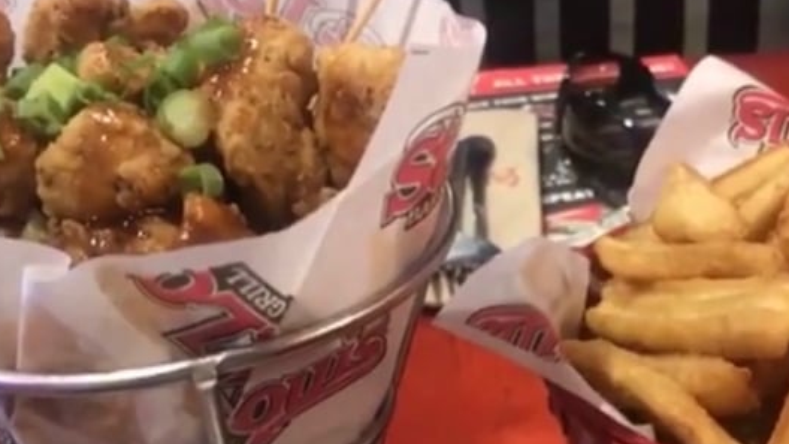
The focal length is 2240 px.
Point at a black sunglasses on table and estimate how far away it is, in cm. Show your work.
Position in the image: (607, 118)
Edge pixels: (605, 201), (610, 51)
Size in the image = √((610 - 605)² + (201 - 51)²) = 150 px
Actual size ≈ 6.6 cm
Depth = focal length · actual size / size in the image = 2240 · 6.6 / 150 = 98.6 cm
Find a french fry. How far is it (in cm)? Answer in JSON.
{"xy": [709, 319], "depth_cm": 62.4}
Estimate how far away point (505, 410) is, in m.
0.856
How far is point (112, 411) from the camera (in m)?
0.610
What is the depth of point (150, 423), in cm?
61.3
